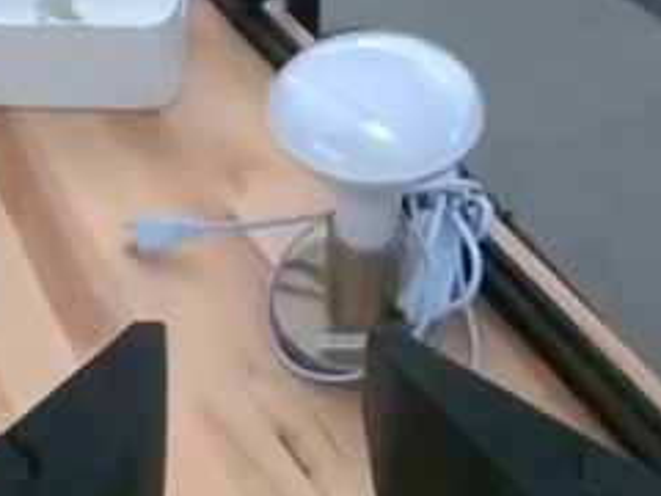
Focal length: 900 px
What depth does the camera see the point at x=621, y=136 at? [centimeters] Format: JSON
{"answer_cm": 194.8}
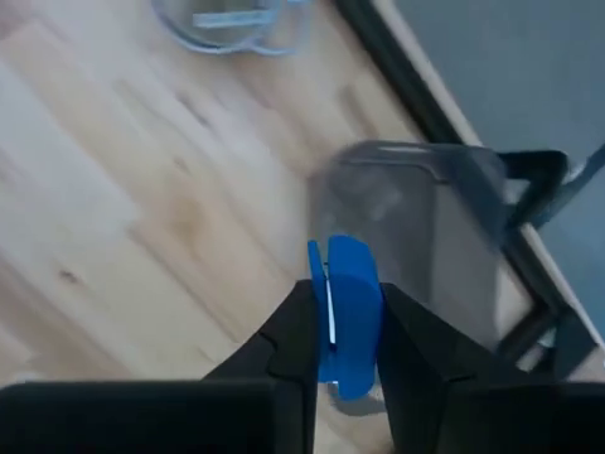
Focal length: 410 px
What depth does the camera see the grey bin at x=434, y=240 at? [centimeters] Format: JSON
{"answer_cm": 38.3}
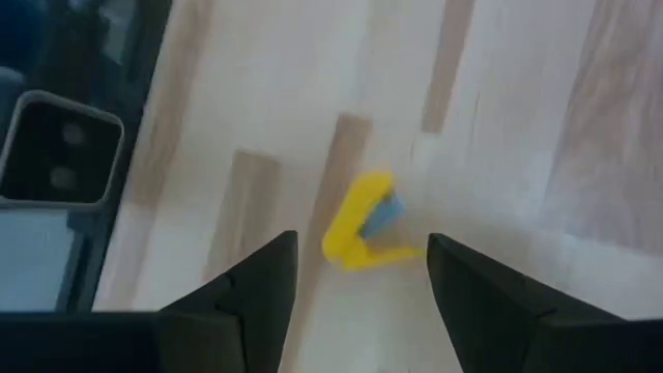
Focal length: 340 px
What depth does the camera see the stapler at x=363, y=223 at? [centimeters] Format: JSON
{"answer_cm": 12.8}
